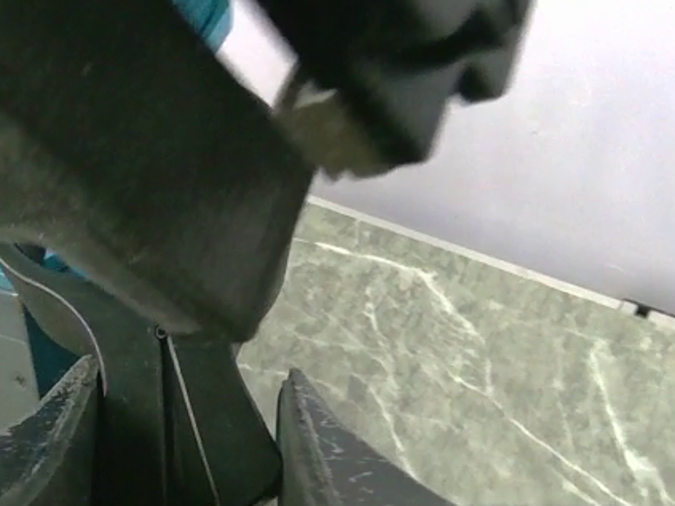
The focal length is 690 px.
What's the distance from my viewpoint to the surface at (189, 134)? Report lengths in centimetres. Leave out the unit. 6
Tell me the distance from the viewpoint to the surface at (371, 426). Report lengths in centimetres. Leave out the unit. 47
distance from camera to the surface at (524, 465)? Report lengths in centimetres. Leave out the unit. 44
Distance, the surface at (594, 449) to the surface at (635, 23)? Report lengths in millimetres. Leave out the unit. 254
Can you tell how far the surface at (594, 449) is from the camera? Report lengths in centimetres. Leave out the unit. 45
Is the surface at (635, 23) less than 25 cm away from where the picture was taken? Nope
